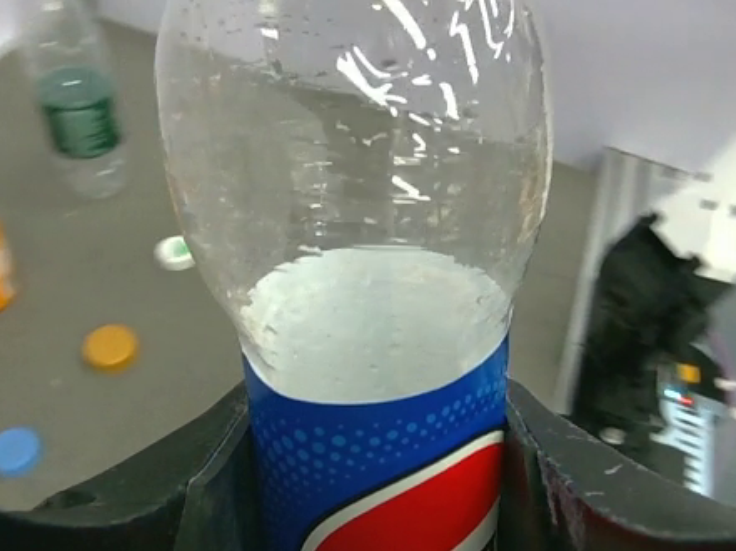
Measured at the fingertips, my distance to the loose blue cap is 413 millimeters.
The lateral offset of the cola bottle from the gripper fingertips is 2 millimeters to the left.
